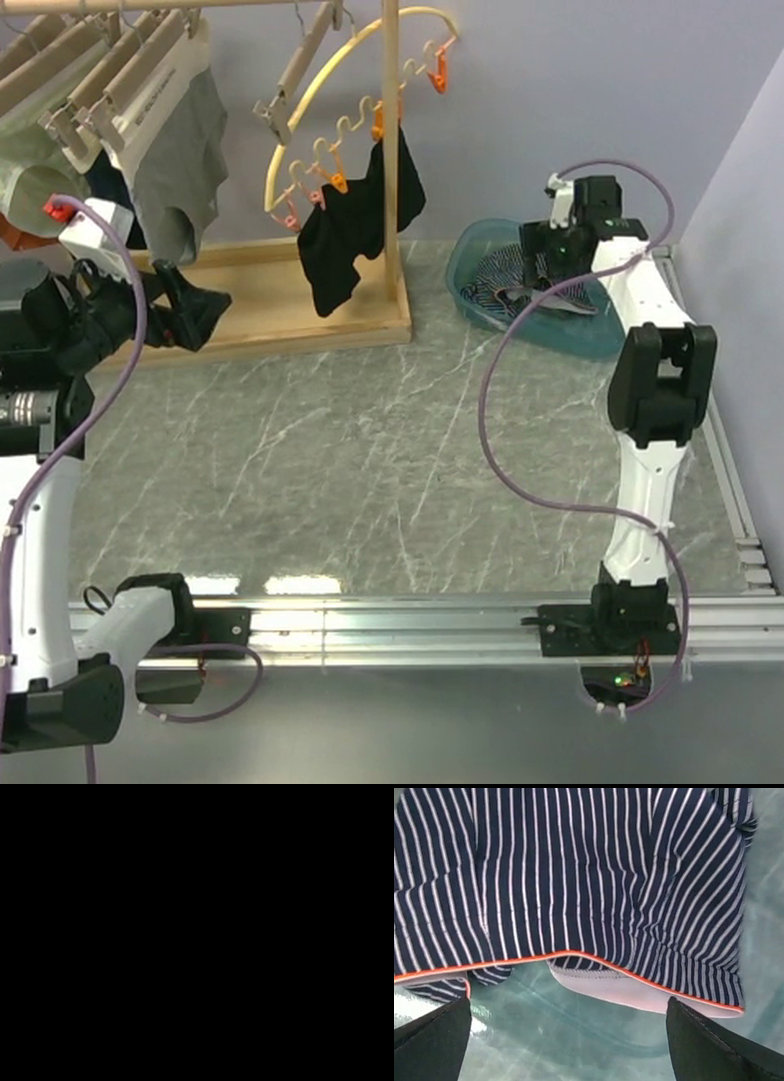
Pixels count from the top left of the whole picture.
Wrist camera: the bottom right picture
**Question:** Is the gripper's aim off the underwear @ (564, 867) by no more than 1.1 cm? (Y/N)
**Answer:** N

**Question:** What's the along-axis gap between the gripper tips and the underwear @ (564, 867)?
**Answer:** approximately 0.064 m

